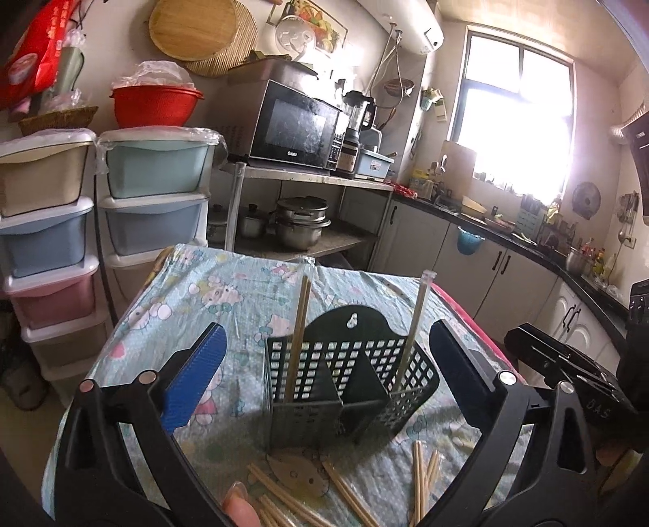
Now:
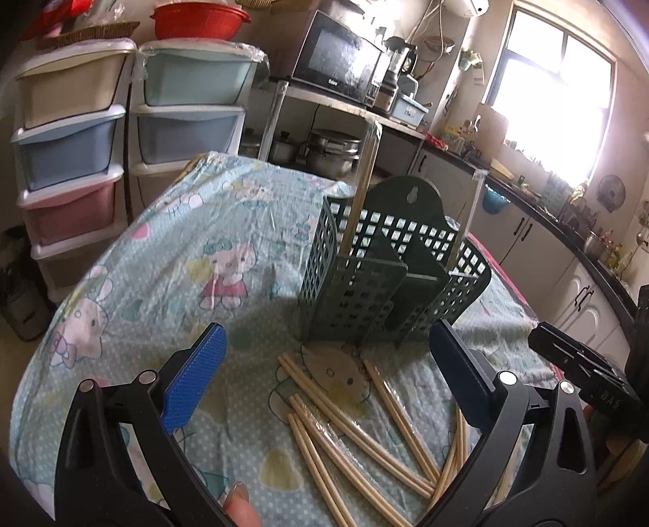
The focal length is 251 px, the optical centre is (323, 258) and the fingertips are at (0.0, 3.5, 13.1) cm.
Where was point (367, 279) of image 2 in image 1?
[308, 413]
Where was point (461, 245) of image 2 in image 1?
[412, 350]
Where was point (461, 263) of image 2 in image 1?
[407, 374]
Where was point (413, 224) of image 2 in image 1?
[358, 343]
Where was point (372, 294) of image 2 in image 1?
[317, 420]
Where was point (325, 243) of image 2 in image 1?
[271, 381]
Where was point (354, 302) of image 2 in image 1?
[302, 426]
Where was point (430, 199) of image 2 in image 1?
[372, 318]
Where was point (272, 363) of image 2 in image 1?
[243, 470]
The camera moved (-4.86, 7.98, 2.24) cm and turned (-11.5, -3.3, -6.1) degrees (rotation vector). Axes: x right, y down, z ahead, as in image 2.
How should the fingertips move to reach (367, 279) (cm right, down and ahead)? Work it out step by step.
Match in image 1: (308, 413)
Lens distortion: too large to triangulate
Depth by eye ≈ 19.3 cm
Right of the camera = (x - centre x) · depth / focal length = (367 - 323) · 19.3 / 251 = 3.4 cm
Down from the camera = (y - centre y) · depth / focal length = (279 - 258) · 19.3 / 251 = 1.6 cm
Offset = (right, down, depth) - fingertips = (3.4, 1.6, 19.3) - (0.0, 3.5, 13.1) = (3.4, -1.9, 6.2) cm
Between the fingers? no
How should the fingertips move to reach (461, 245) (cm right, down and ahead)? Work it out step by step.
Match in image 1: (412, 350)
Lens distortion: too large to triangulate
Depth by eye ≈ 26.1 cm
Right of the camera ≈ 16.1 cm
Down from the camera ≈ -1.5 cm
Offset = (right, down, depth) - fingertips = (16.1, -1.5, 26.1) - (0.0, 3.5, 13.1) = (16.1, -5.0, 13.0) cm
Between the fingers? no
